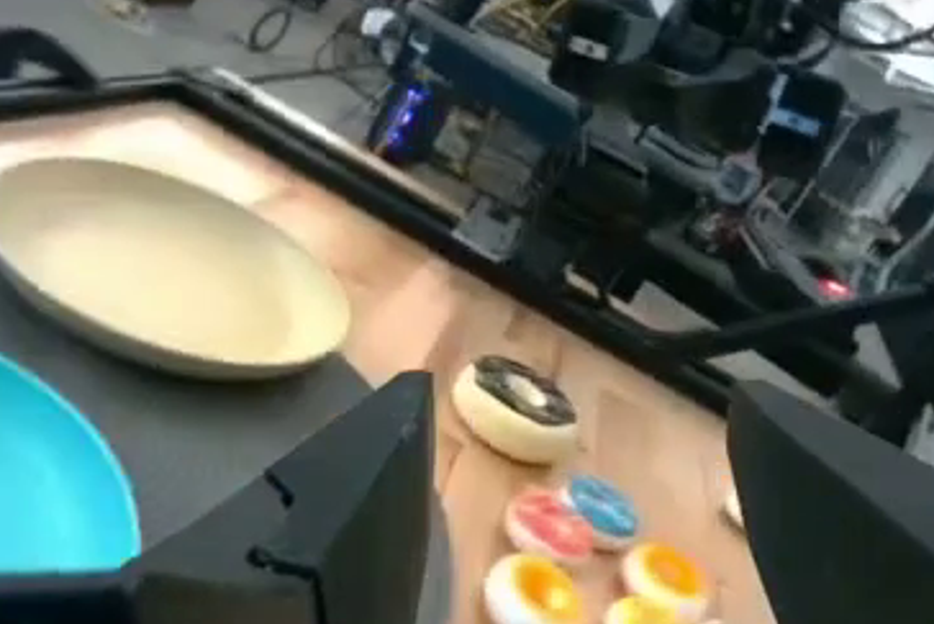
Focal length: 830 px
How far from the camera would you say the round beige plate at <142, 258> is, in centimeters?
45.6 cm
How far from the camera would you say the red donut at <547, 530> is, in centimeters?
41.2 cm
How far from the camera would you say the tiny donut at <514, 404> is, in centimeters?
48.5 cm
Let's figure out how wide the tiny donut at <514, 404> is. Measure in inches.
3.2 in
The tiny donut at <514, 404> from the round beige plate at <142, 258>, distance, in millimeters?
223 mm
